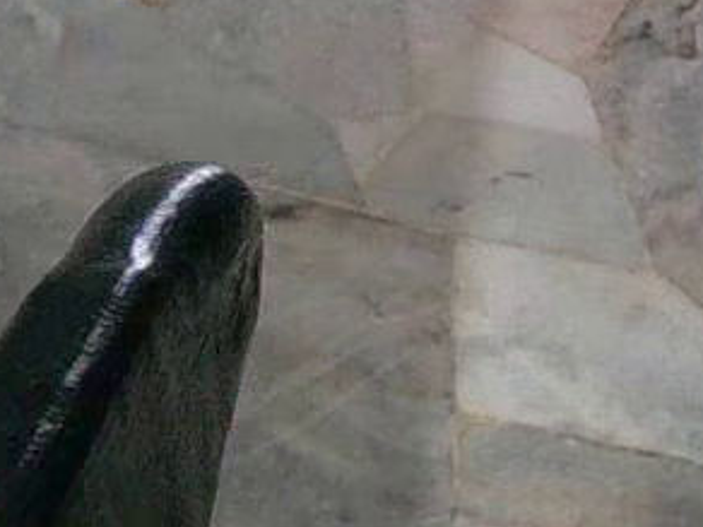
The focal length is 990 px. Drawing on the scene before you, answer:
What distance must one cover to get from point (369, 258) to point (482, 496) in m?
0.21

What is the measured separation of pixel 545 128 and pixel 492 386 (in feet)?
0.83

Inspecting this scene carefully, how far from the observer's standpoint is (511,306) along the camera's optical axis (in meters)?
0.81

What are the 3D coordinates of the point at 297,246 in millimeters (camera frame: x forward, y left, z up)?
(822, 42, 15)

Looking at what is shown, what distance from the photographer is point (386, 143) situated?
2.838 feet

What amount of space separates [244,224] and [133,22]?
0.86 metres

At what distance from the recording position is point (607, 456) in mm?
758

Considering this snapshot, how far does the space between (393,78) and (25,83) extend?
1.036 feet

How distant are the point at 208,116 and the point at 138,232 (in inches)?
31.55

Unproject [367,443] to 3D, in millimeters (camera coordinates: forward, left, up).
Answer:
(756, -15, -134)

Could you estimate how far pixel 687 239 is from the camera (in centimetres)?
83.5

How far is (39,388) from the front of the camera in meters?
0.07

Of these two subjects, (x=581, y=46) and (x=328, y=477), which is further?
(x=581, y=46)

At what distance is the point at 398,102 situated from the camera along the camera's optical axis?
88.4 cm

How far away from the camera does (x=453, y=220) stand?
836 millimetres

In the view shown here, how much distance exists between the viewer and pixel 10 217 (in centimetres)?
82.2

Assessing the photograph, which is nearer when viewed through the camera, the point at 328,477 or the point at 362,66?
the point at 328,477

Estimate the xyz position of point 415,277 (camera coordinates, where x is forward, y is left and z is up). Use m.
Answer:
(0.814, -0.055, -0.011)

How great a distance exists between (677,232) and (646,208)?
1.39 inches

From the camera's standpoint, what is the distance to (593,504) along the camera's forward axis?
74.1 cm
